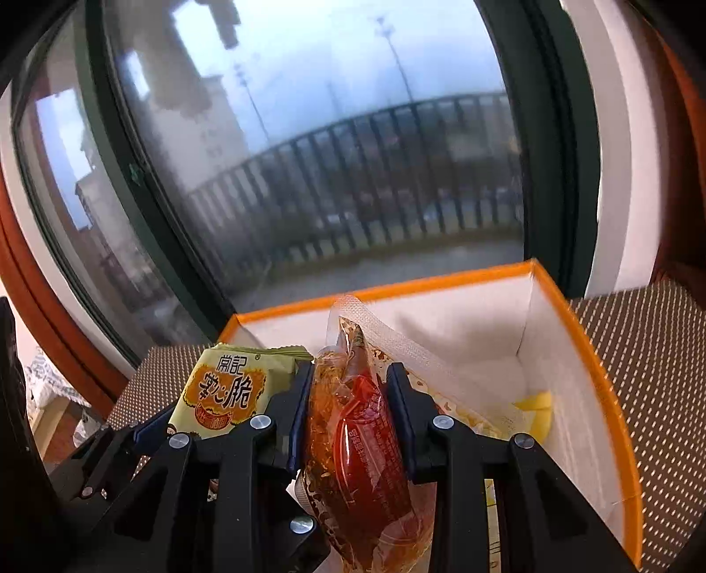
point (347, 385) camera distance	101mm
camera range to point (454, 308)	218mm
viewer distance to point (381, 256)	518mm
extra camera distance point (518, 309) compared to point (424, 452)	141mm
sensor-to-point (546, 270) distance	429mm
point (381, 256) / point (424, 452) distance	465mm
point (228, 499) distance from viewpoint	44mm
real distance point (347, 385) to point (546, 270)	506mm
